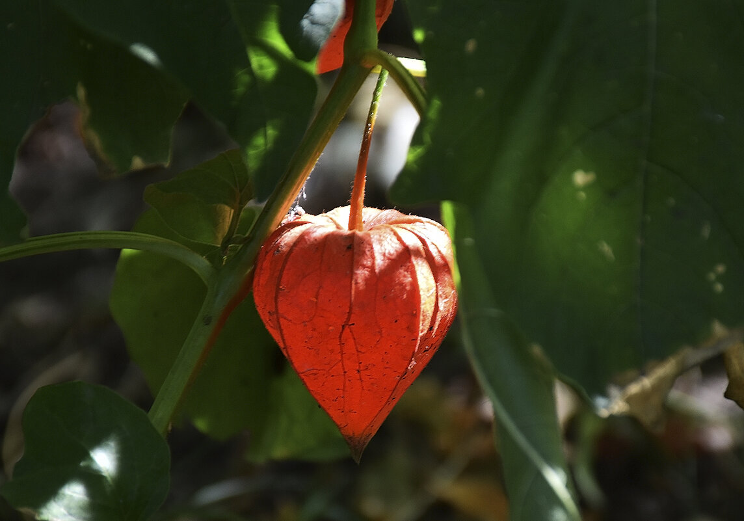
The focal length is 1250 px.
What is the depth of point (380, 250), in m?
0.266
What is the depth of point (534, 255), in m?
0.230
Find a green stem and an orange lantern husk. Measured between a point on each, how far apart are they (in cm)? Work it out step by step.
Green stem: at (253, 242), depth ≈ 27.4 cm
Orange lantern husk: at (358, 309), depth ≈ 26.3 cm
Offset in the image plane ≈ 2.7 cm
Depth offset = 27.4 - 26.3 = 1.1 cm
Distance = sqrt(offset in the image plane^2 + depth offset^2) = sqrt(2.7^2 + 1.1^2) = 2.9 cm
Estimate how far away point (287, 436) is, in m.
0.369
